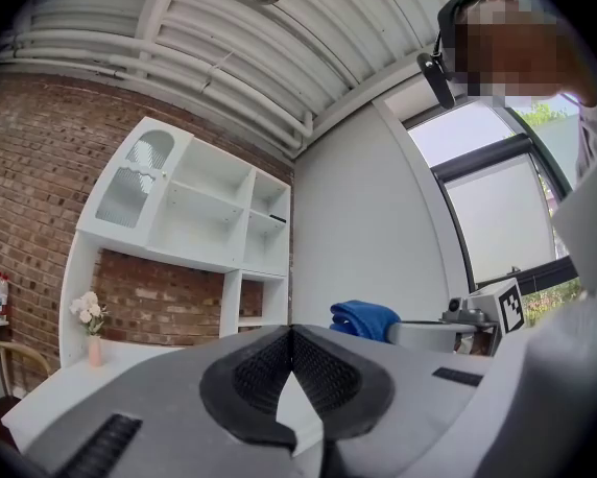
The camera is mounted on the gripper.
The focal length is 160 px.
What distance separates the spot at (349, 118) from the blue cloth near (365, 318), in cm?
About 188.8 centimeters.

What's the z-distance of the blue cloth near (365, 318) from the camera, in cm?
About 14.9 centimeters.

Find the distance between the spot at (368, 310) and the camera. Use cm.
About 15.9 centimeters.

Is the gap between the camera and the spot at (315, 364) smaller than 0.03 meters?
Nope.

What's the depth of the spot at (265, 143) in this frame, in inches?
About 59.8 inches.

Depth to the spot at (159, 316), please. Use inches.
About 23.8 inches.

